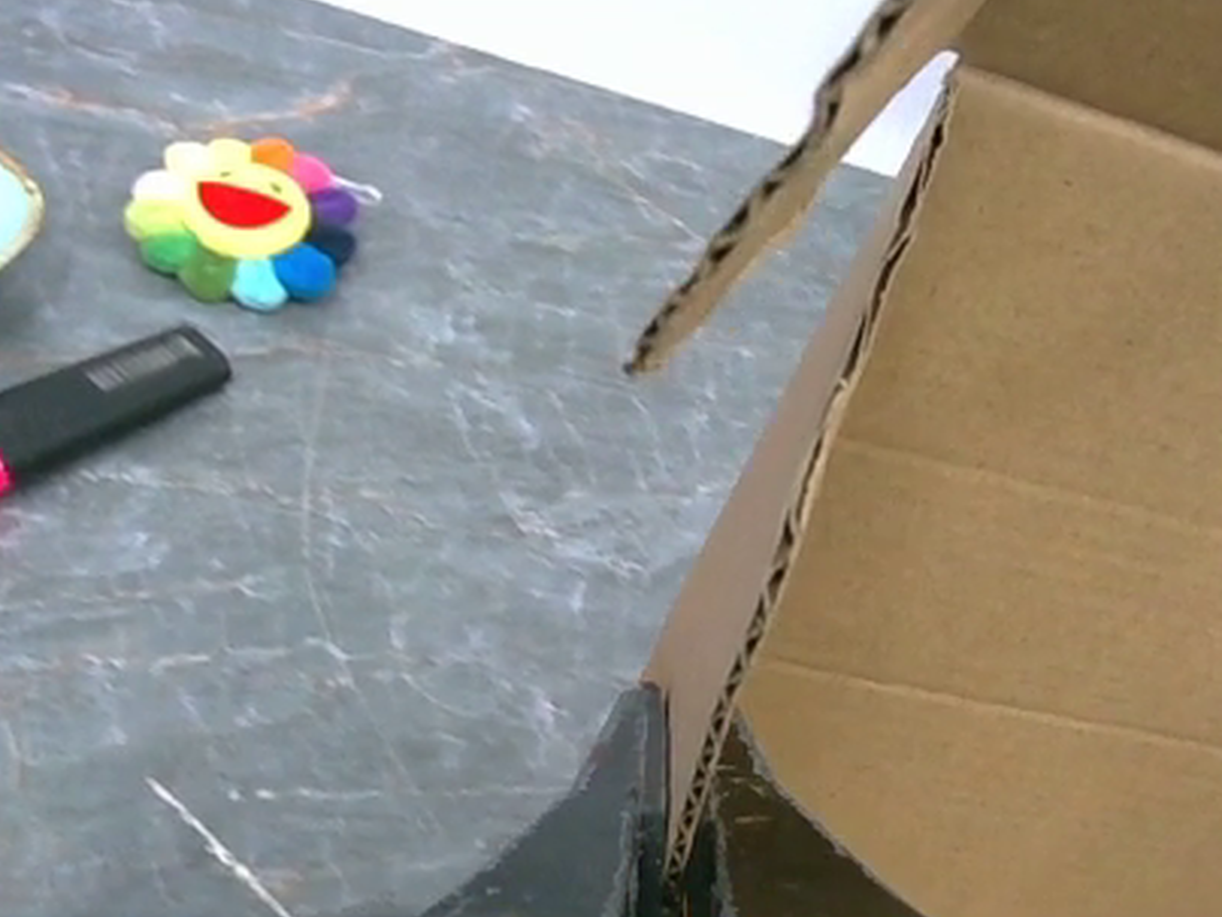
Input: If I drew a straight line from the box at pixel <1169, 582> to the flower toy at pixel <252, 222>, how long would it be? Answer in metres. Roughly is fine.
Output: 0.32 m
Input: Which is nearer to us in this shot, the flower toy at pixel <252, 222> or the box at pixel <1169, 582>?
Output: The box
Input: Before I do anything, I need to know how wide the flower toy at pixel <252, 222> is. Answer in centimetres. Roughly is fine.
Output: 7 cm
